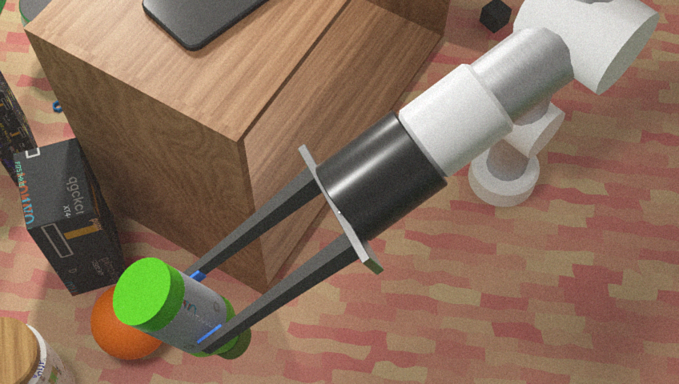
The box located at (x=70, y=216) lies at roughly 80.7 centimeters from the camera.
Along the camera's viewing axis, the cube located at (x=495, y=15) is 110.2 centimeters out.
Between the point at (x=136, y=28) and the bottle located at (x=174, y=308), the lens is nearest to the bottle located at (x=174, y=308).
The distance between the lens and the point at (x=520, y=238) is 98.1 centimeters.
The z-distance from the camera to the point at (x=660, y=190) is 101.2 centimeters.
The camera is separated from the point at (x=478, y=356) by 91.4 centimeters.
